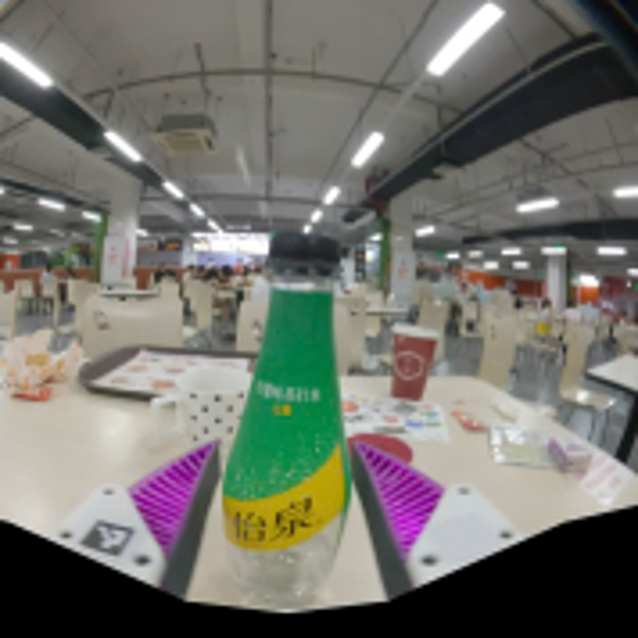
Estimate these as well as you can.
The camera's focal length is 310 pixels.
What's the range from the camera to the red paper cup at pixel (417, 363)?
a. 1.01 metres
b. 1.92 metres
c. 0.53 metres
c
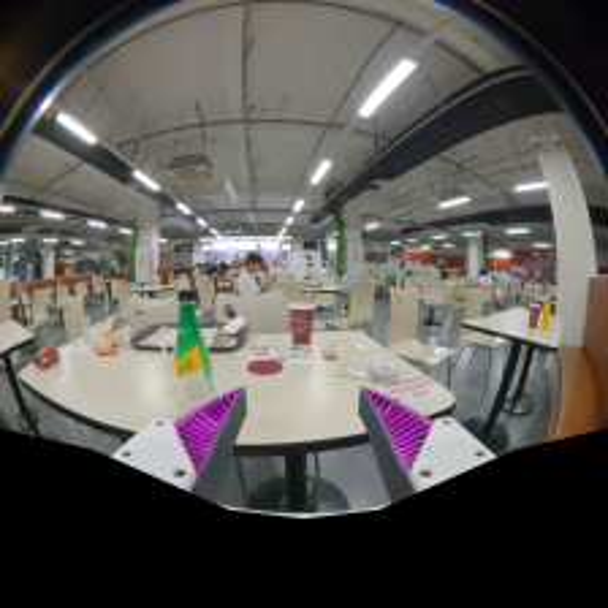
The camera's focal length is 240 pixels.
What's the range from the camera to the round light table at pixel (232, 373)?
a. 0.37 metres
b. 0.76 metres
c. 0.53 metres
c
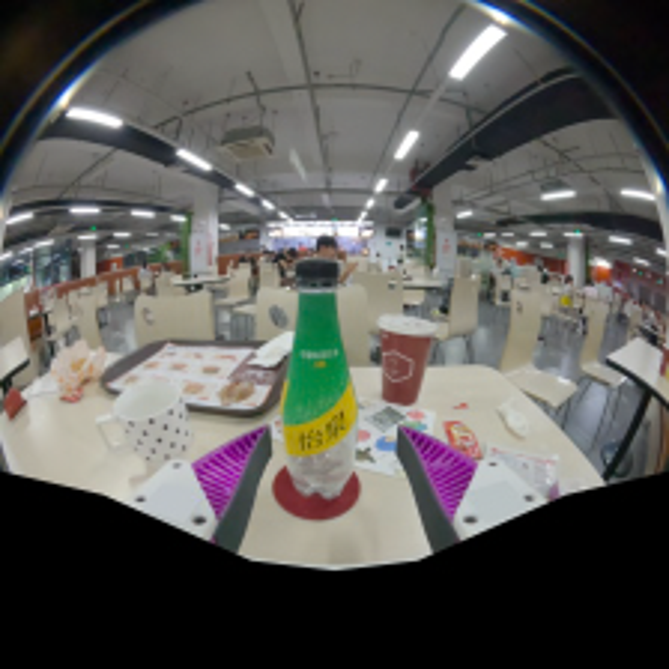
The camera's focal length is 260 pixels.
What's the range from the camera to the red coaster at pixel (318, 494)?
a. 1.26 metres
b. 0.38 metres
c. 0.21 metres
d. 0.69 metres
c
